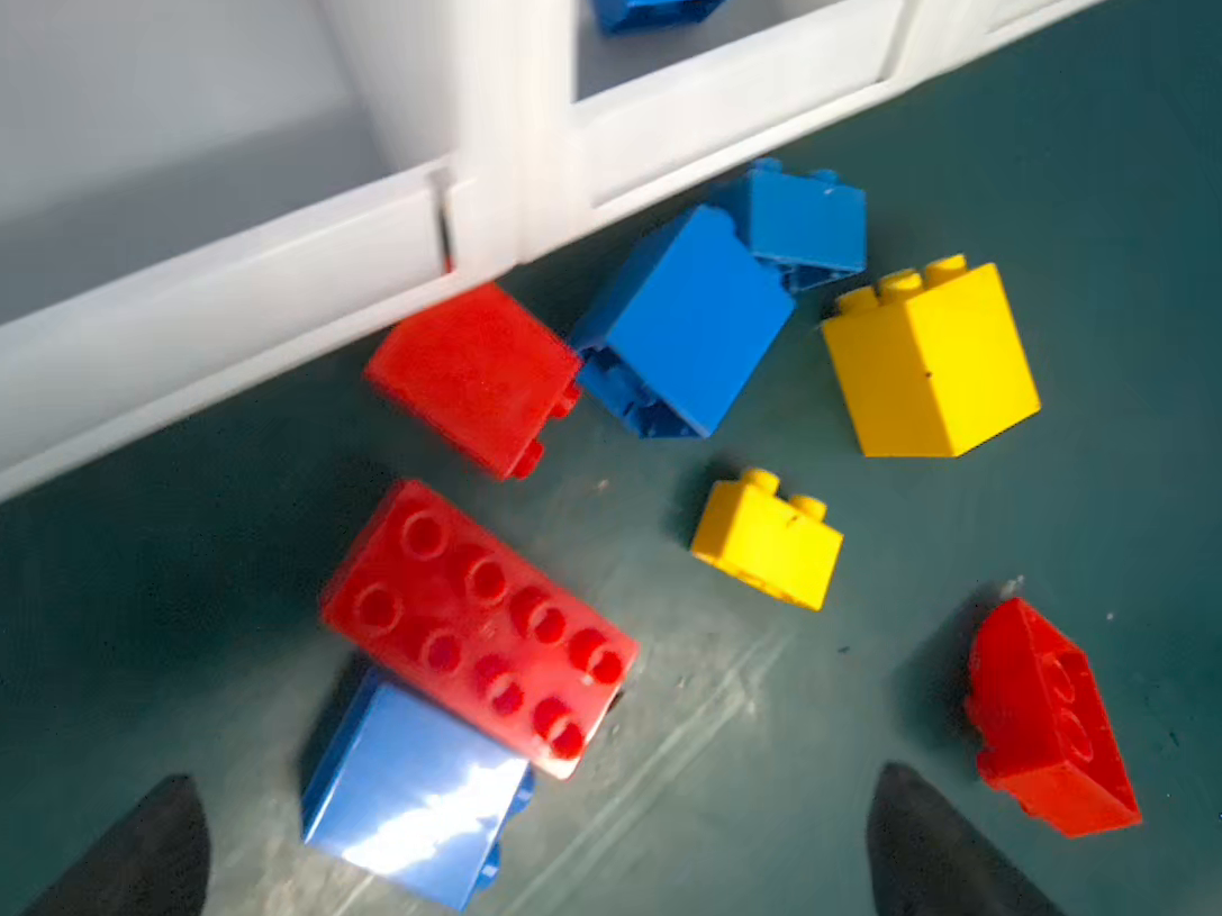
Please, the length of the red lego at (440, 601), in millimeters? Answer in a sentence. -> The length of the red lego at (440, 601) is about 65 millimeters.
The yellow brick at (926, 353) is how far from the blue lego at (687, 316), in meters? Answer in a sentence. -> A string stretched from the blue lego at (687, 316) to the yellow brick at (926, 353) would measure 0.066 meters.
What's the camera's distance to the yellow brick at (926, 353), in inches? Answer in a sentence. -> The range from the camera to the yellow brick at (926, 353) is 7.3 inches.
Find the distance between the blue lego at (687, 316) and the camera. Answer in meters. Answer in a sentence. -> From the lens, the blue lego at (687, 316) is about 0.166 meters away.
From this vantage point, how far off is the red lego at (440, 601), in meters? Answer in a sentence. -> From where the picture was taken, the red lego at (440, 601) is about 0.158 meters away.
